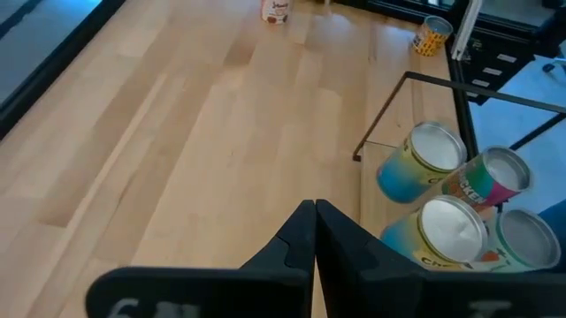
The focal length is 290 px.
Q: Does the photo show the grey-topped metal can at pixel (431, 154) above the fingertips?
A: yes
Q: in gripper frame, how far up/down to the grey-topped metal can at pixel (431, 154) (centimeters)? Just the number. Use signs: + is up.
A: -4.7
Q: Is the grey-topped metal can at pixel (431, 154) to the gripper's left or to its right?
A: right
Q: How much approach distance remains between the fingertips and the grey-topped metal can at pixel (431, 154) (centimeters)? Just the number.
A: 21.2
